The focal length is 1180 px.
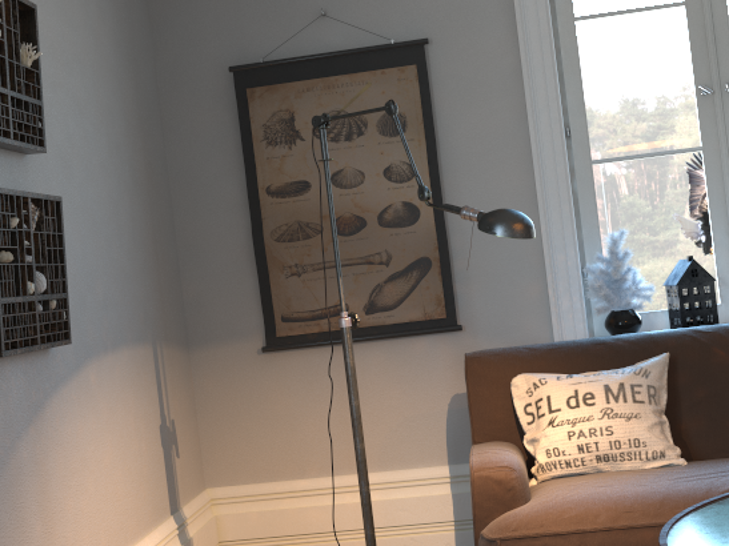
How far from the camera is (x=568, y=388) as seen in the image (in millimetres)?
3790

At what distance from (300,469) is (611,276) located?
1425 mm

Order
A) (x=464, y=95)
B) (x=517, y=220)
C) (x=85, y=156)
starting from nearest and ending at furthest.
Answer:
(x=517, y=220) < (x=85, y=156) < (x=464, y=95)

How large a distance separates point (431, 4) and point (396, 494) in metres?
1.91

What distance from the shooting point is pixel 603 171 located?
180 inches

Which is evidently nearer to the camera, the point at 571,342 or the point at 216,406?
the point at 571,342

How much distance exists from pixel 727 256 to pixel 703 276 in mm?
229

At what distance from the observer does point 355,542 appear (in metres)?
4.61

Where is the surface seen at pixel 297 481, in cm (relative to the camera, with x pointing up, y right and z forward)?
(-83, -26, 467)

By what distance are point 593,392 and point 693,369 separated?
15.0 inches

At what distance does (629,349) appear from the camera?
3942mm

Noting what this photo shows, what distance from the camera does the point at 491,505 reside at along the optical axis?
343 centimetres

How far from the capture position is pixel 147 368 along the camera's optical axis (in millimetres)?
4144

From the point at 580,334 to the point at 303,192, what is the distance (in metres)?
1.20

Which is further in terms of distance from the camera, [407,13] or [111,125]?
[407,13]

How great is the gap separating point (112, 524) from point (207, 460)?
1.12 metres

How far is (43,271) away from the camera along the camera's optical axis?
10.3 ft

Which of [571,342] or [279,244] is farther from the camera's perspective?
[279,244]

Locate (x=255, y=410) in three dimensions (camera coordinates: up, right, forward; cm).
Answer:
(-55, -44, 469)

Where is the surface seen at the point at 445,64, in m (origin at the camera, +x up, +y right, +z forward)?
(0.81, 0.31, 4.59)

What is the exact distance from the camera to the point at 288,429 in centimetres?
468

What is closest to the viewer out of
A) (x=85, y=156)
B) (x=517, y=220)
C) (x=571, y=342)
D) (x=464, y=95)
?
(x=517, y=220)

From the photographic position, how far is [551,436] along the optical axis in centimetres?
373
